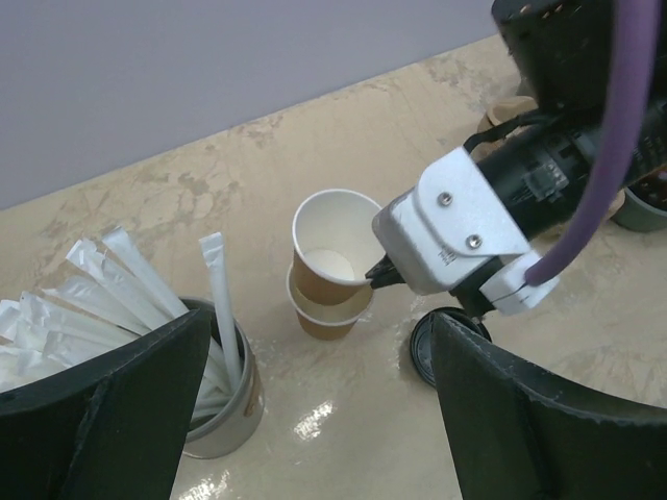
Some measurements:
What's the length of the vector from point (x=102, y=146) to point (x=385, y=434) (centimetres)? Just the number. -> 49.5
Quick one: depth of point (x=102, y=146) (centimetres)? Just the number. -> 52.5
From this vantage point, how far off is point (x=162, y=86) (centimetres)? Just the number. -> 50.9
Now determine: point (x=385, y=434) or point (x=437, y=135), which is farther from the camera? -> point (x=437, y=135)
Point (x=525, y=364) — depth (centimetres)? Just the number. -> 9.6
Say the depth of point (x=325, y=177). Use centimetres. Just the number. -> 58.3
Distance between point (x=525, y=364) and point (x=437, y=135) please
Use centimetres. Just the number. -> 59.8
